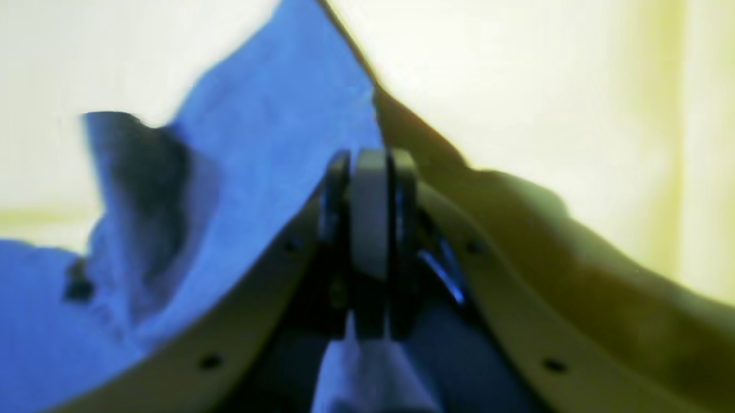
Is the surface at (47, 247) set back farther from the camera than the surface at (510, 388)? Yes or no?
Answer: Yes
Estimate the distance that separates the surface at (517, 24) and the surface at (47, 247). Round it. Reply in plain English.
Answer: Straight-line distance, the surface at (517, 24) to the surface at (47, 247): 0.24 meters.
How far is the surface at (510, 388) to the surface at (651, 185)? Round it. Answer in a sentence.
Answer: The surface at (510, 388) and the surface at (651, 185) are 0.08 meters apart.
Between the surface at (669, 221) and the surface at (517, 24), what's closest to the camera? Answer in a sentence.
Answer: Depth-wise, of the surface at (669, 221) and the surface at (517, 24), the nearer is the surface at (669, 221).
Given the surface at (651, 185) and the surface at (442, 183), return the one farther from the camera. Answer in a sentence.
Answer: Of the surface at (651, 185) and the surface at (442, 183), the more remote from the camera is the surface at (442, 183).
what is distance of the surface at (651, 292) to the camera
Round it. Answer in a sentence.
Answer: The depth of the surface at (651, 292) is 0.11 meters.
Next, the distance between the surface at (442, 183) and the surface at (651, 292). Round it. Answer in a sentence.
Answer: Taking depth into account, the surface at (442, 183) and the surface at (651, 292) are 0.06 meters apart.
